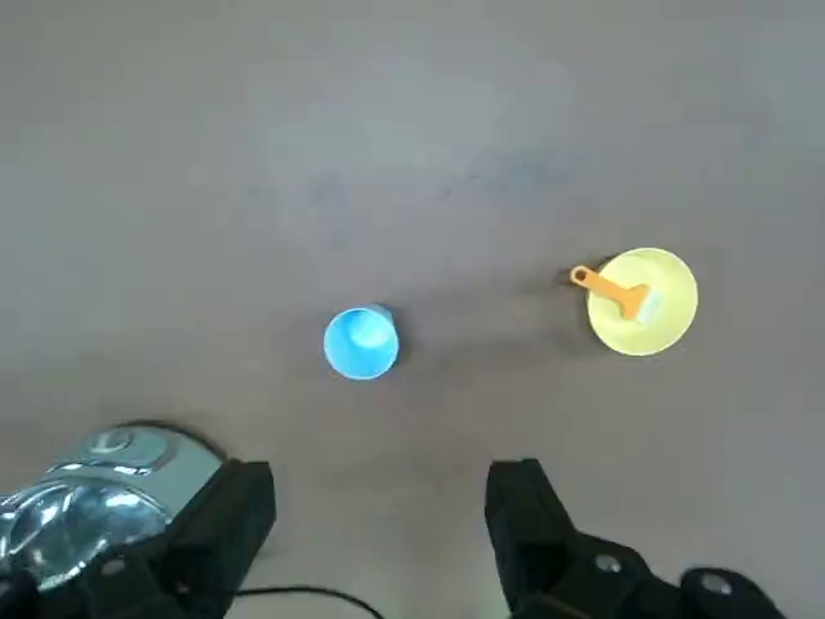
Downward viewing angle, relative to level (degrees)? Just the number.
79
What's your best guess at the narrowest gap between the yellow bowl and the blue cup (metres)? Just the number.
0.218
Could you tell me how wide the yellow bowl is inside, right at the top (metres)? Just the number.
0.106
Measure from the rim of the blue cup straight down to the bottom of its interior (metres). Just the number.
0.074
